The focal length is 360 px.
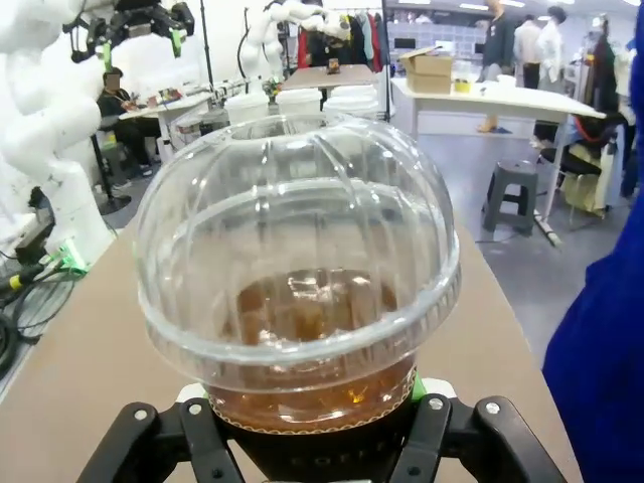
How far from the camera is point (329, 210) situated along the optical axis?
0.276ft

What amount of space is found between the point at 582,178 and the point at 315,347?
2904mm

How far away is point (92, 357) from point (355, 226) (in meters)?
0.403

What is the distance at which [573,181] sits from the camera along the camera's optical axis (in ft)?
7.487

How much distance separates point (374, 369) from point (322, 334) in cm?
1.5

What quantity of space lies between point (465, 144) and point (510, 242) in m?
1.960

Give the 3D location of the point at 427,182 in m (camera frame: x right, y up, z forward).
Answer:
(0.028, 0.019, 0.094)

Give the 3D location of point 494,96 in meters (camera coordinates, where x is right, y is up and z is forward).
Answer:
(0.853, 0.774, 1.559)

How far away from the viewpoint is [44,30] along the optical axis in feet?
1.898

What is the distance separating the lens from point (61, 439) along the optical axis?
0.842 feet

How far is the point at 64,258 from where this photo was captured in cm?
71.0

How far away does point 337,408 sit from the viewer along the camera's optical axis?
0.281 ft

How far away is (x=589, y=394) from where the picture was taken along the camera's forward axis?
0.308m

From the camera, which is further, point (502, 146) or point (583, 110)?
point (502, 146)

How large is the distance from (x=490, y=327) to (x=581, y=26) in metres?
6.440

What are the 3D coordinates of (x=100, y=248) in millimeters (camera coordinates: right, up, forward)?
(-528, 10, 757)

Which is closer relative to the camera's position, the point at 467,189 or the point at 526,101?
the point at 526,101

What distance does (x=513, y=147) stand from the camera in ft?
11.459

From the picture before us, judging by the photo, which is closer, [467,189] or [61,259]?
[61,259]

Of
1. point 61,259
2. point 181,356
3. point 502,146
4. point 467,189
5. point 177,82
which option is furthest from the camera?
point 502,146

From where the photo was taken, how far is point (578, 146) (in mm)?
2196

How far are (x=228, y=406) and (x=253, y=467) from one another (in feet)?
0.687

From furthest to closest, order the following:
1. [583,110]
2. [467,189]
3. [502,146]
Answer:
[502,146], [467,189], [583,110]
